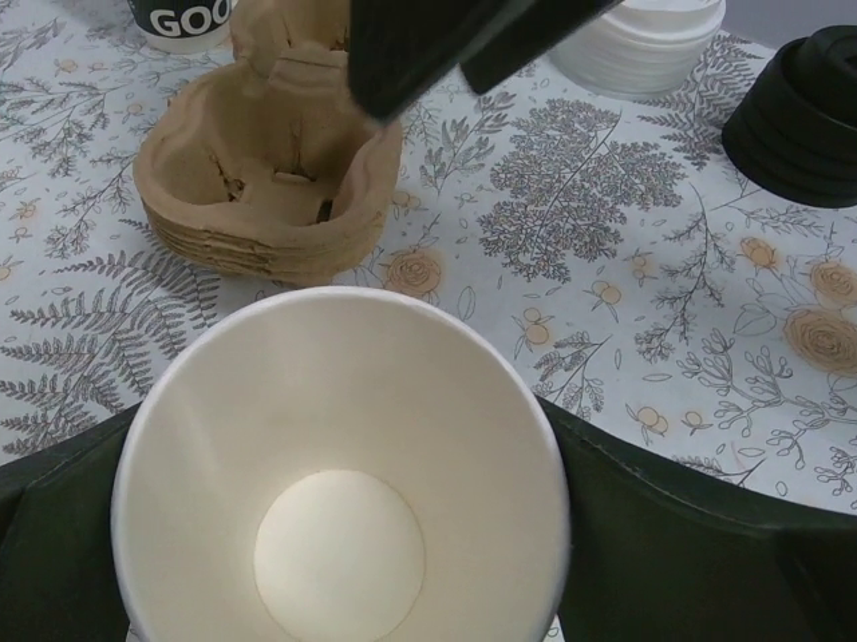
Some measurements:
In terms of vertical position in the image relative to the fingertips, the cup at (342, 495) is further down.
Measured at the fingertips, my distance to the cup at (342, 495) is 2.6 cm.
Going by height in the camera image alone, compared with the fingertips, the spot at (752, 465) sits lower.
